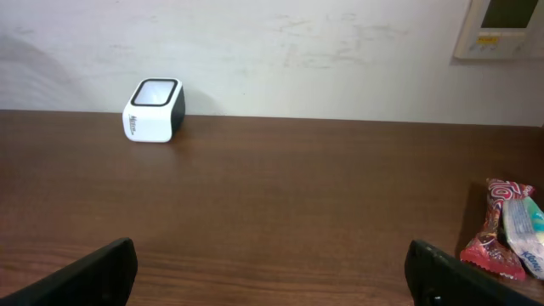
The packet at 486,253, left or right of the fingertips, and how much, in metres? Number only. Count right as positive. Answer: +0.214
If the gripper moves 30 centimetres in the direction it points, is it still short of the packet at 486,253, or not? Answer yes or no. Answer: no
